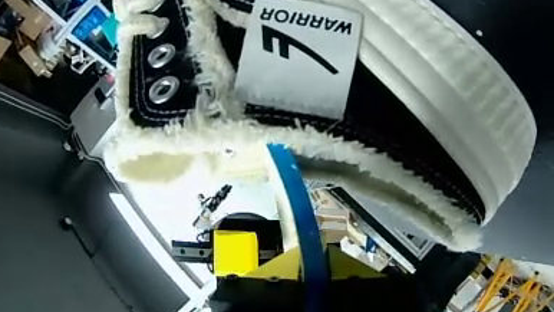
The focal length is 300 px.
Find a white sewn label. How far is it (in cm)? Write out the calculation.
Location: (300, 45)
Opposite edges: (242, 44), (353, 67)
Apparent span = sqrt((353 - 242)^2 + (67 - 44)^2) = 113 px
True span: about 3.6 cm
Depth = focal length * true span / apparent span = 300 * 3.6 / 113 = 9.6 cm
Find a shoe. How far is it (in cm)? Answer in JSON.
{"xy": [431, 138], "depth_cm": 8.7}
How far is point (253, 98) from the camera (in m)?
0.093
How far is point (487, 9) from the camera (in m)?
0.076
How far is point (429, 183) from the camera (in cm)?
8.6
